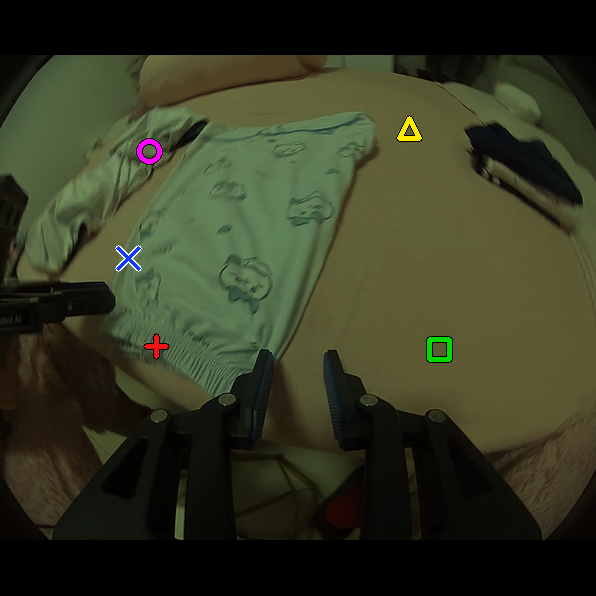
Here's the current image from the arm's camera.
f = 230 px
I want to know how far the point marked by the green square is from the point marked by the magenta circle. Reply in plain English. Roughly 470 millimetres.
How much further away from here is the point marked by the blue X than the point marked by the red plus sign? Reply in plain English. Around 43 millimetres deeper.
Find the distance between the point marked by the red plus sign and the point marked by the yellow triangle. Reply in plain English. I get 487 millimetres.
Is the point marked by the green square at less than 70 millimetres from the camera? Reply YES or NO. NO.
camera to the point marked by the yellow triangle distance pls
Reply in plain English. 294 millimetres or so.
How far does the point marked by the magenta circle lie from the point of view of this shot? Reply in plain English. Estimated at 267 millimetres.
